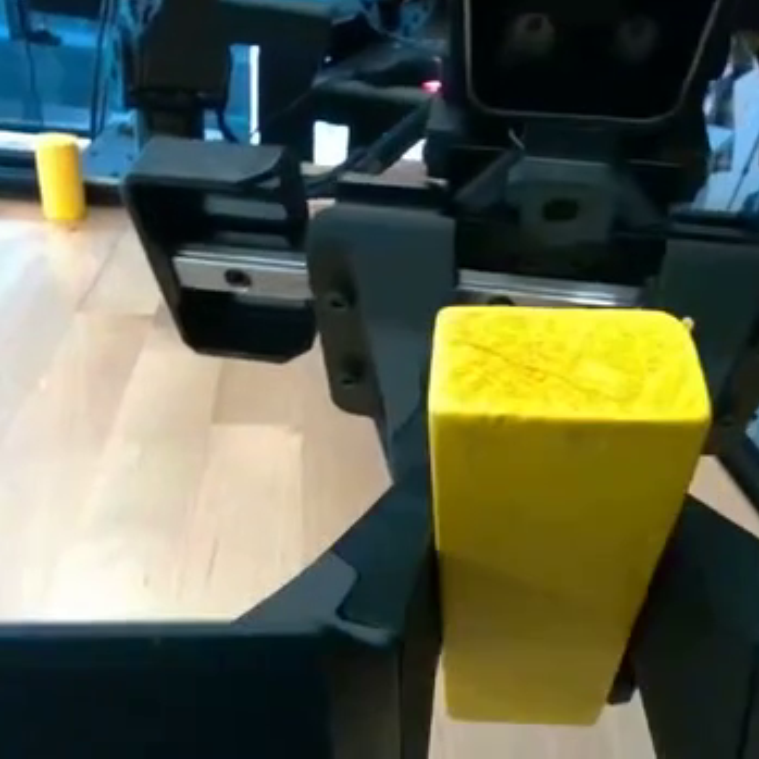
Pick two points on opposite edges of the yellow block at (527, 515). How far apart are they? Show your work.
True size ~ 2.4 cm
Edge pixels: (436, 515), (677, 515)
Apparent size = 677 - 436 = 241 px
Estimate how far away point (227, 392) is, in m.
0.38
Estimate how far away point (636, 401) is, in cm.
6.1
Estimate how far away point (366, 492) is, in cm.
33.0
